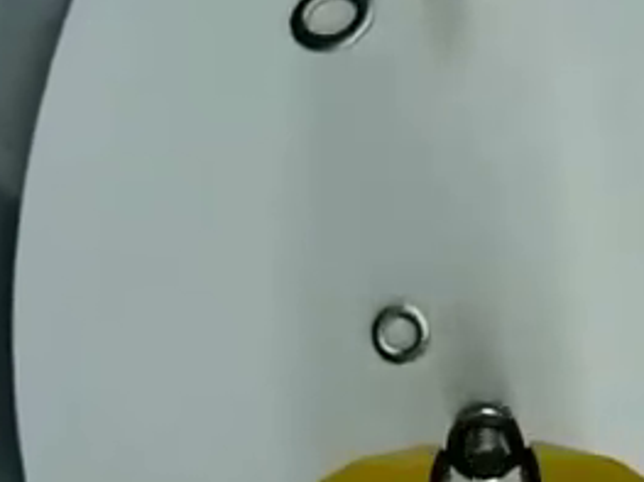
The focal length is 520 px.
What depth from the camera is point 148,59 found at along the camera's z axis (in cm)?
23.0

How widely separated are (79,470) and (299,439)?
10.9 cm

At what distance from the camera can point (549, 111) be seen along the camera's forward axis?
16.9cm

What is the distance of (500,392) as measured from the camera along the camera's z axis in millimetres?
154

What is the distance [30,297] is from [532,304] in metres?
0.219

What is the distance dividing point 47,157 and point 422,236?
19.2cm

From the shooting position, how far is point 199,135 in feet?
0.686

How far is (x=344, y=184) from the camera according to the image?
18.5 centimetres

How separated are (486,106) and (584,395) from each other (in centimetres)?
10.7

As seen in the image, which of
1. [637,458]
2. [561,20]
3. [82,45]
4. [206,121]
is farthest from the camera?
[82,45]

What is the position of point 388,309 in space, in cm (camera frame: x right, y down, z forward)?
(2.1, 2.3, 17.0)

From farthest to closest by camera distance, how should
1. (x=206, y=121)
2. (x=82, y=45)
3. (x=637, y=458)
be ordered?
(x=82, y=45)
(x=206, y=121)
(x=637, y=458)

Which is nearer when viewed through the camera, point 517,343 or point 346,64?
point 517,343

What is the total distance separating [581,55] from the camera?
171 millimetres

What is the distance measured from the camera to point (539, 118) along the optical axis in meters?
0.170

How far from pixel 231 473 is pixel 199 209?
0.324 feet

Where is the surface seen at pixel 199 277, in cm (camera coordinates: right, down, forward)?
(-4.7, 1.4, 19.4)

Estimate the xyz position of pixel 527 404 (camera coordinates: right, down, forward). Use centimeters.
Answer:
(6.3, 5.3, 15.0)

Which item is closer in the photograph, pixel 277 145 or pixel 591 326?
pixel 591 326

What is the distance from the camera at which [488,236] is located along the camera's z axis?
16.6 centimetres

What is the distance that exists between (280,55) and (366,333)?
0.118 m

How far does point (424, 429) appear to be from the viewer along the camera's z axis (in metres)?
0.158

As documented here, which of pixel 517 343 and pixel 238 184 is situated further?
pixel 238 184
